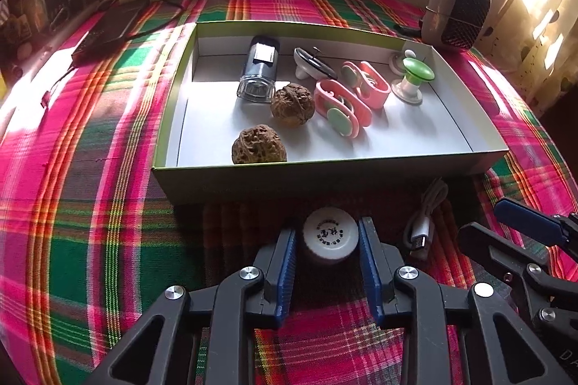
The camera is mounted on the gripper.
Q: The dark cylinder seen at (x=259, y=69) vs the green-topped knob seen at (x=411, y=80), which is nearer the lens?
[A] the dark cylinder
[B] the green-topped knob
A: A
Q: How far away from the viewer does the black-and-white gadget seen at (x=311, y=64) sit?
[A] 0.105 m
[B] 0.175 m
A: B
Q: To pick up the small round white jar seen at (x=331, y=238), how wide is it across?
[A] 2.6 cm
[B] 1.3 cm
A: A
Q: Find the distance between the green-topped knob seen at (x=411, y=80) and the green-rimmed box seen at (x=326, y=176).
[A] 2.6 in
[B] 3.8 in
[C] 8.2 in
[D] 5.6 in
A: D
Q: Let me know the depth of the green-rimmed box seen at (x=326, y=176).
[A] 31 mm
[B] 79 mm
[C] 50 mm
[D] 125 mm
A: D
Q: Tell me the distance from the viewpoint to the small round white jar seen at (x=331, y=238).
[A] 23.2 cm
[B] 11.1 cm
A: B
